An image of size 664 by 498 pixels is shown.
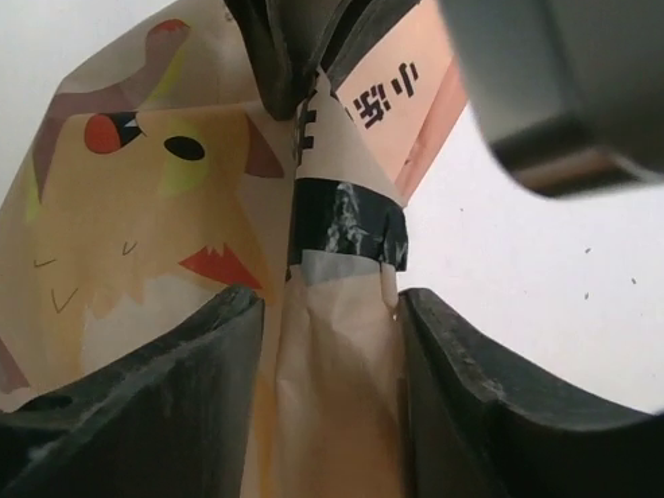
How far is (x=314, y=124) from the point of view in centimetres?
14.6

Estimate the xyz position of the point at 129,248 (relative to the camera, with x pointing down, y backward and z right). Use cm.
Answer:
(0.0, -17.0, -5.9)

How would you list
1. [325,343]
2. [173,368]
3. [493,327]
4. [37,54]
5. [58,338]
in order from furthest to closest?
[493,327]
[37,54]
[58,338]
[325,343]
[173,368]

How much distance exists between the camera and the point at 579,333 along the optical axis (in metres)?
0.418

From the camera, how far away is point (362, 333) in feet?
0.417

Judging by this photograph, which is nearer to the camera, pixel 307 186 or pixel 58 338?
pixel 307 186

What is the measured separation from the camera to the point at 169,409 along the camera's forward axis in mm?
74

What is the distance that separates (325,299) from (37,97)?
0.224 meters

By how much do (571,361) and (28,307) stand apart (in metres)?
0.350

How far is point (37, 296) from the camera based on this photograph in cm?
17.9

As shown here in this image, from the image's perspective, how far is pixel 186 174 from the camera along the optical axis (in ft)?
0.568

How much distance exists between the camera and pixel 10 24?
0.931 ft

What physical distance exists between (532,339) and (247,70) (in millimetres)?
289

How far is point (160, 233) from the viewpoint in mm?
169

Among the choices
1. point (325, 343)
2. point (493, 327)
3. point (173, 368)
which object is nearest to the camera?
point (173, 368)

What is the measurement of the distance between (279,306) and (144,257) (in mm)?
46

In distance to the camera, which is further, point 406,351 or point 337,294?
point 337,294

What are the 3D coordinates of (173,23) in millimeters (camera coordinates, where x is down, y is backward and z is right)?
(-79, -201, -56)

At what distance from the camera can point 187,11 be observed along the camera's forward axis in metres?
0.203

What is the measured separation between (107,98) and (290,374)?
121 millimetres

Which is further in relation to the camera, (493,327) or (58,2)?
(493,327)

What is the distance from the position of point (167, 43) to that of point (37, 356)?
112mm

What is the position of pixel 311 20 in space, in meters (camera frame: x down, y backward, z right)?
(-0.050, -0.125, -0.004)
